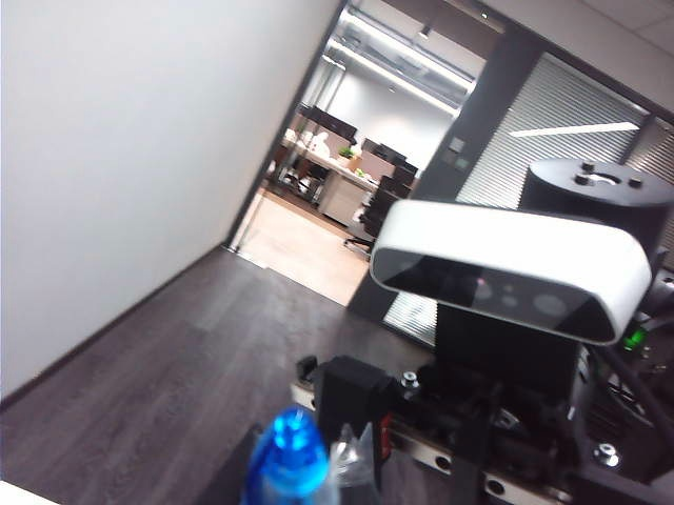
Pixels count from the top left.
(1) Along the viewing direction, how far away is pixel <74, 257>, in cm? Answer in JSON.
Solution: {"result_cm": 129.7}
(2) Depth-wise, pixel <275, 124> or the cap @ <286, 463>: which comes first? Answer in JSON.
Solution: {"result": "cap @ <286, 463>"}
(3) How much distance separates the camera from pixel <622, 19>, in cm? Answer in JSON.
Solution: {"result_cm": 281.9}
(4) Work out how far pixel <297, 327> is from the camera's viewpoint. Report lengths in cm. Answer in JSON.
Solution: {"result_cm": 269.9}
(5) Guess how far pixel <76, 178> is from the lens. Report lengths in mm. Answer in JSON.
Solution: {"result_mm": 1124}
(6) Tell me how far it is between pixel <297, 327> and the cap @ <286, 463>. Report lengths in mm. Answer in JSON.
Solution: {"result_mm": 2661}
